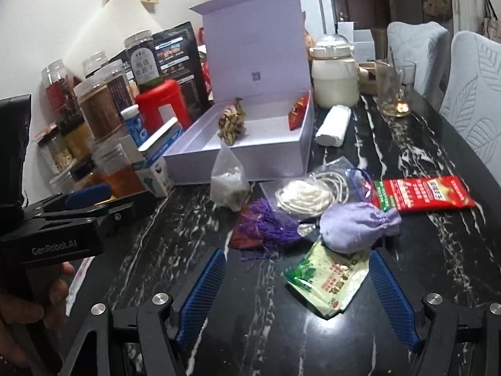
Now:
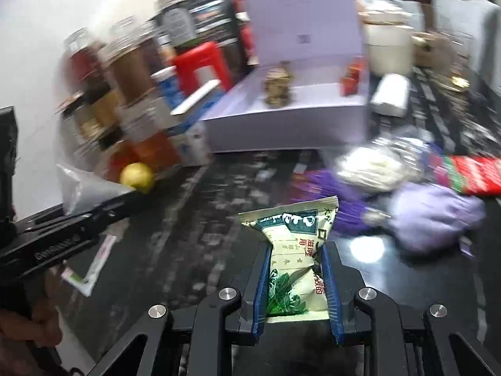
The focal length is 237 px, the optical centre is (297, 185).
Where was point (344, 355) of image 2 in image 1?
[285, 353]
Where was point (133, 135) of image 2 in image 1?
[103, 168]
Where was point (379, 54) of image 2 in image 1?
[326, 87]
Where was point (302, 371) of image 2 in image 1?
[251, 366]
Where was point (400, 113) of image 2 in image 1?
[340, 144]
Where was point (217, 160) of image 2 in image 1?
[176, 191]
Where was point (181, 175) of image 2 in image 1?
[147, 206]
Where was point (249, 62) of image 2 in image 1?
[208, 97]
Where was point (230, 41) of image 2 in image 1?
[189, 78]
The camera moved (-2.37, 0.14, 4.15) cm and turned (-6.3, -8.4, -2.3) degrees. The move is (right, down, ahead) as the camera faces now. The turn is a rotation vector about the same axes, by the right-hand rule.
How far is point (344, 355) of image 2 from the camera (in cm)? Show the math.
In image 1: (285, 353)
Lens distortion: too large to triangulate
Estimated depth ≈ 12.6 cm
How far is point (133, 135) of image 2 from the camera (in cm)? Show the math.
In image 1: (103, 168)
Lens distortion: too large to triangulate
Estimated depth ≈ 27.5 cm
